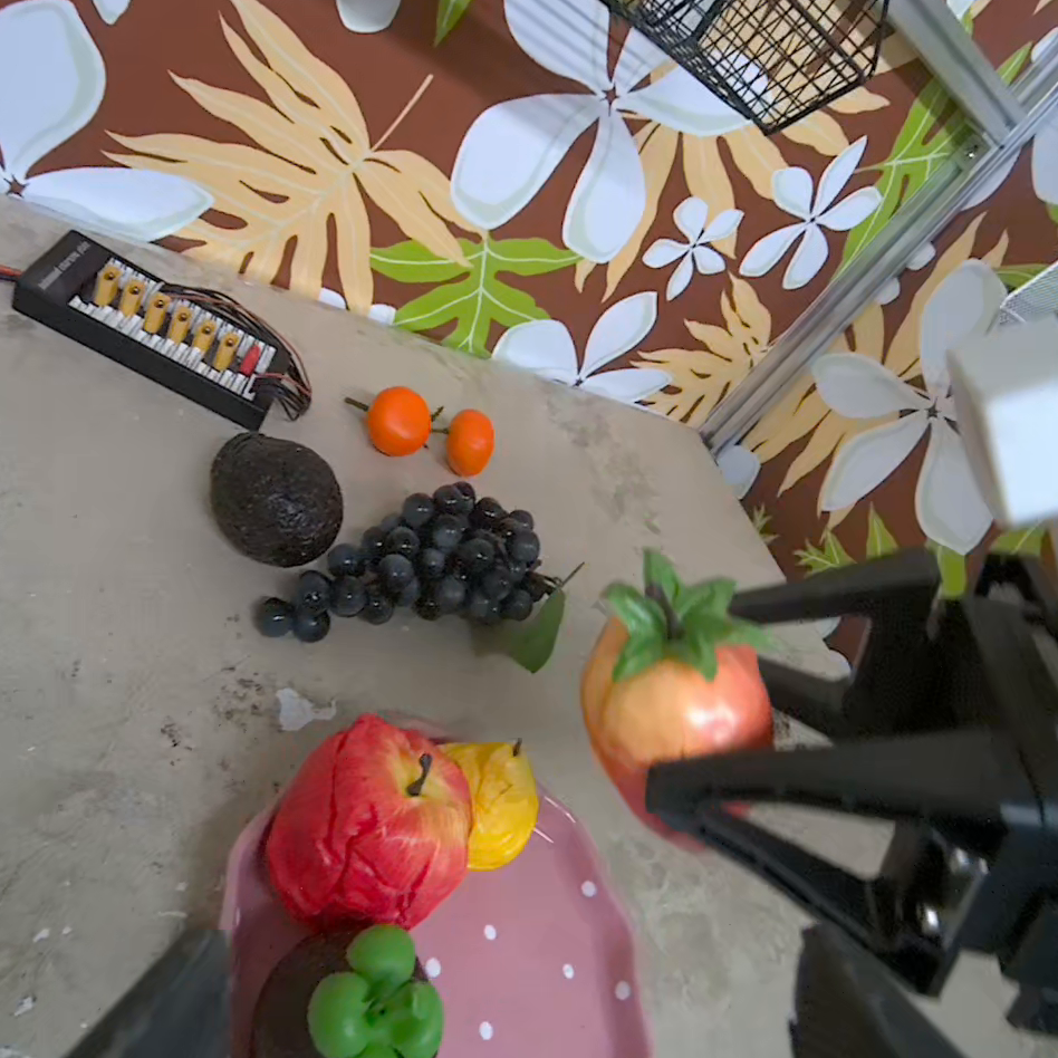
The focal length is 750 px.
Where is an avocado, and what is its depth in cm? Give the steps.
Pixel: (275, 501)
Opposite edges: (210, 484), (343, 519)
Size in pixels = √((343 − 210)² + (519 − 484)²) = 138 px
Physical size ≈ 6.5 cm
Distance = focal length × physical size ÷ size in pixels = 750 × 6.5 ÷ 138 = 35.3 cm
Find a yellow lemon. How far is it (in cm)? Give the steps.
Pixel: (497, 801)
Opposite edges: (485, 744), (510, 861)
Size in pixels = √((510 − 485)² + (861 − 744)²) = 120 px
Physical size ≈ 4.9 cm
Distance = focal length × physical size ÷ size in pixels = 750 × 4.9 ÷ 120 = 30.6 cm
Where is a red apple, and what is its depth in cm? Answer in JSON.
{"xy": [367, 826], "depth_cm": 25.6}
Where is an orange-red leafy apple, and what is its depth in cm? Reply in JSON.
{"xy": [674, 696], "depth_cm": 18.9}
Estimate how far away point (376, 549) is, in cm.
40.6
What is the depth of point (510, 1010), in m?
0.316
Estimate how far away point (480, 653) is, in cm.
44.7
